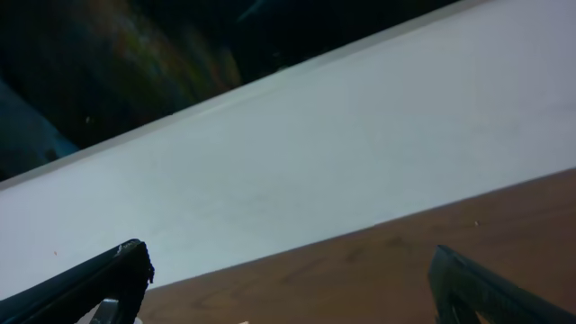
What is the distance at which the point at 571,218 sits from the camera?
17.77 inches

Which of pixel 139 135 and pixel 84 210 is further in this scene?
pixel 84 210

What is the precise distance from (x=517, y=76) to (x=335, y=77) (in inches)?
13.23

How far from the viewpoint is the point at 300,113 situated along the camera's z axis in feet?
1.924

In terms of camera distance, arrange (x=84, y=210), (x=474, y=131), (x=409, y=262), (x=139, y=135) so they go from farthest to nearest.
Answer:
(x=84, y=210) > (x=139, y=135) > (x=474, y=131) > (x=409, y=262)

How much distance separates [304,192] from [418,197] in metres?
0.239

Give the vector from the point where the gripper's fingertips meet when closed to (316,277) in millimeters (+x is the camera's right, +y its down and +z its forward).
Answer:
(58, 182, 446)

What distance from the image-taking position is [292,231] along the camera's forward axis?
25.82 inches

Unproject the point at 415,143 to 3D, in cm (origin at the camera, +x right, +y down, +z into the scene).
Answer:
(26.1, -3.5, 58.5)

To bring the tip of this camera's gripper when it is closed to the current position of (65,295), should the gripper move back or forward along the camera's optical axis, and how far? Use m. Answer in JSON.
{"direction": "back", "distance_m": 0.030}

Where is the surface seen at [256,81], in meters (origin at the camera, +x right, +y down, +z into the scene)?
(-0.060, -0.162, 0.597)

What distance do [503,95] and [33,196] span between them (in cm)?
103.8

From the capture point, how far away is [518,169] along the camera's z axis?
0.584 m

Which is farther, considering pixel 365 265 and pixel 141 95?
pixel 141 95

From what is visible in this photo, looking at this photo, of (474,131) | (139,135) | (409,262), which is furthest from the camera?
(139,135)

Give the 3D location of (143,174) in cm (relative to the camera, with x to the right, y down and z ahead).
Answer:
(-31.4, 3.0, 64.5)

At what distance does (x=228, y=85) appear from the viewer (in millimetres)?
643

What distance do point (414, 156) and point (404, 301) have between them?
0.944 feet

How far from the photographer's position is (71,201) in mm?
677

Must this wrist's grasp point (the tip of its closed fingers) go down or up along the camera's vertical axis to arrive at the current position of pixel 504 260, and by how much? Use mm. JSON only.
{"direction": "down", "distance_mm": 111}

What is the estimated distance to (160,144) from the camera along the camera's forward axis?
62.5cm

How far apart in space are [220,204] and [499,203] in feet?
1.844

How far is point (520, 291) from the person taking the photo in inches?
2.59

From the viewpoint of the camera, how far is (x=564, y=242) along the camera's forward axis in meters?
0.415

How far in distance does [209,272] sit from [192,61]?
0.490 meters

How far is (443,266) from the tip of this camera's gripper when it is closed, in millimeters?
49
